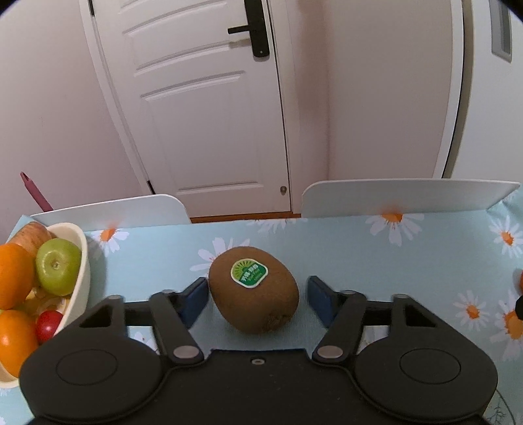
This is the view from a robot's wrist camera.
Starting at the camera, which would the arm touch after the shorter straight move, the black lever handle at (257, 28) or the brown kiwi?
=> the brown kiwi
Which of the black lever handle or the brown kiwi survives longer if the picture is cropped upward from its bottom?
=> the black lever handle
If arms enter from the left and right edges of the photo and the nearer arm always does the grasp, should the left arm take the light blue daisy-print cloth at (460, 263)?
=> no
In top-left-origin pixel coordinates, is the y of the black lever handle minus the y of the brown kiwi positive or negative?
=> negative
